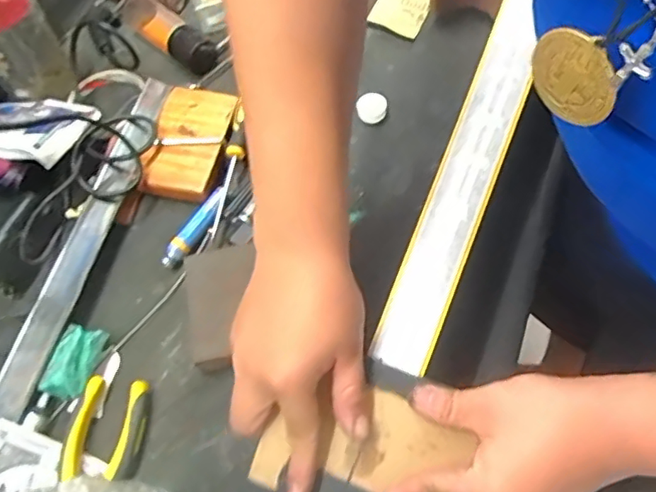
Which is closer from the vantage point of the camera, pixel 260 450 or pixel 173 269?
pixel 260 450

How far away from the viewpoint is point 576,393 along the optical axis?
329mm

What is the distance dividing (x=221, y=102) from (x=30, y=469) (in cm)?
36.6

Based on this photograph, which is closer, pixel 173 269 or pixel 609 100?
pixel 609 100

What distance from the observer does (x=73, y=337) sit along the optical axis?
473 millimetres

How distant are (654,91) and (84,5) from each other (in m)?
0.678

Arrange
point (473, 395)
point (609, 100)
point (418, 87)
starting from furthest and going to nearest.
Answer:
1. point (418, 87)
2. point (473, 395)
3. point (609, 100)

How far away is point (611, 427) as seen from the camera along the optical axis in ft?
1.009

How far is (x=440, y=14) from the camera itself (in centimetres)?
66.1

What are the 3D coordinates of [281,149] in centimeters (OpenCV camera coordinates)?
(-3.0, -6.3, 37.0)

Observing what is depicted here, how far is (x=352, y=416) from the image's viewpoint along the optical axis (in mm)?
381

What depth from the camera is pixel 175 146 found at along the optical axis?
568 millimetres

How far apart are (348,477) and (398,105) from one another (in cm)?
38.6

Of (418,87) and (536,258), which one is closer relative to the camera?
(536,258)

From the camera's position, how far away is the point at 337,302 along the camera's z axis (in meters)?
0.376

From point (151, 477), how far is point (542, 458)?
292 millimetres

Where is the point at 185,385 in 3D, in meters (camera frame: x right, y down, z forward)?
(-0.118, 0.116, 0.479)

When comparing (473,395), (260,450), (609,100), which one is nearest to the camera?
(609,100)

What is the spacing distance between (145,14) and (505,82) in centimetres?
42.6

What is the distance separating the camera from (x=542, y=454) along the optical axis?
0.320m

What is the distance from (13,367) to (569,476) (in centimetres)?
41.2

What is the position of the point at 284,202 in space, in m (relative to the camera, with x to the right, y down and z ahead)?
(-0.029, -0.029, 0.382)

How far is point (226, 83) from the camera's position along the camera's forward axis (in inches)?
25.35
